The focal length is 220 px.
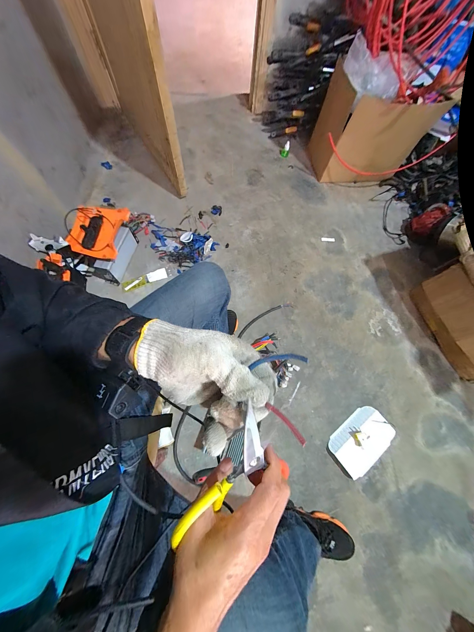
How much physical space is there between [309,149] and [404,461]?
1.608 meters

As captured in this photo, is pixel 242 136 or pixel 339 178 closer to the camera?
pixel 339 178

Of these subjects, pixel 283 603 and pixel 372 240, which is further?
pixel 372 240

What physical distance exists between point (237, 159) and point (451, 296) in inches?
51.59

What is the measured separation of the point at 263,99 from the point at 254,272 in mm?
1329

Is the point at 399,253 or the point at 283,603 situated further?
the point at 399,253

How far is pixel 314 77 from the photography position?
124.7 cm

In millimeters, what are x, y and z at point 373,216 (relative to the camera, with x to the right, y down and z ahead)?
(763, -553, 1216)

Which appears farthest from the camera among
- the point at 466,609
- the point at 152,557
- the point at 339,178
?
the point at 339,178

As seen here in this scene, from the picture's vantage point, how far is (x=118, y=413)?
218mm

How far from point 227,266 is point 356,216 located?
785 millimetres

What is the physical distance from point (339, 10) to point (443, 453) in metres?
2.094

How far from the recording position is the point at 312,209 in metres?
1.222

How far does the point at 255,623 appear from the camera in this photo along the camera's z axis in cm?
31.3

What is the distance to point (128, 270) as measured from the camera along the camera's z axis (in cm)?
96.8

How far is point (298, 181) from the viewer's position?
4.240 ft

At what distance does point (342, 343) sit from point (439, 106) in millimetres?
1127

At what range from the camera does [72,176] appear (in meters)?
1.124

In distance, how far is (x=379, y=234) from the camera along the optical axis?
46.42 inches

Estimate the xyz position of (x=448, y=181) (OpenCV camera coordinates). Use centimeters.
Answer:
(111.4, -70.9, 114.9)

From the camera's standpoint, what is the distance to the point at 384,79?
936mm

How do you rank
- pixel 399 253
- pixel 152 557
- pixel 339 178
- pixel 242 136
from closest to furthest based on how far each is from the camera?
pixel 152 557, pixel 399 253, pixel 339 178, pixel 242 136

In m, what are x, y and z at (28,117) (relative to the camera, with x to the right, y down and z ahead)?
(-0.827, -0.785, 0.866)
